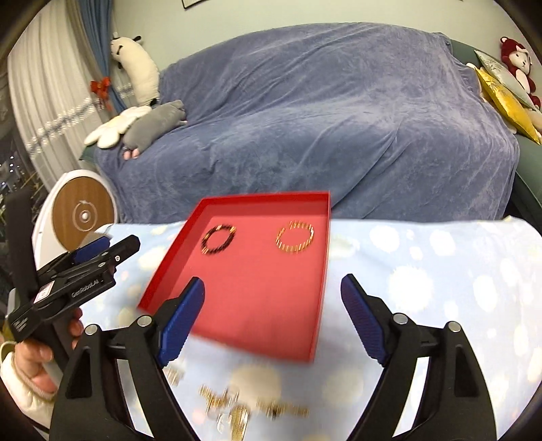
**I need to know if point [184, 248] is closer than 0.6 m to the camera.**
Yes.

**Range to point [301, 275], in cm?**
Roughly 27.3 cm.

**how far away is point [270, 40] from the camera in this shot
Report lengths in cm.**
Roughly 88.6 cm.

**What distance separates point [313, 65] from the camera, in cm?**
Roughly 81.1 cm.

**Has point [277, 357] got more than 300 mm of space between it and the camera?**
No.

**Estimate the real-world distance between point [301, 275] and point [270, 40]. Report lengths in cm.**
Roughly 128.4 cm.

